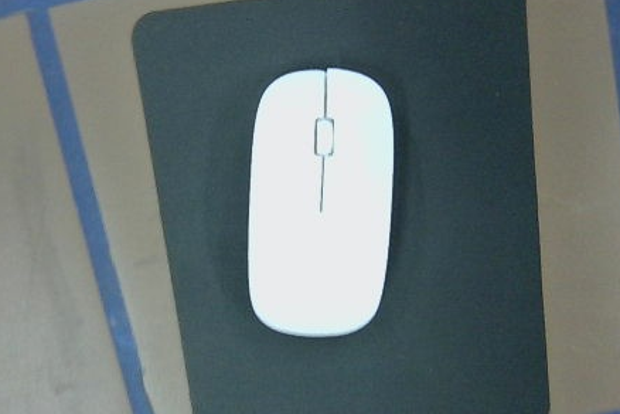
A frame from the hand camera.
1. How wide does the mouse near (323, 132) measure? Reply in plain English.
5.9 centimeters or so.
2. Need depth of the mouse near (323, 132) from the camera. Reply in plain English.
Looks like 26.7 centimeters.
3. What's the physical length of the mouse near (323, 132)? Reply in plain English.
Looks like 11.2 centimeters.
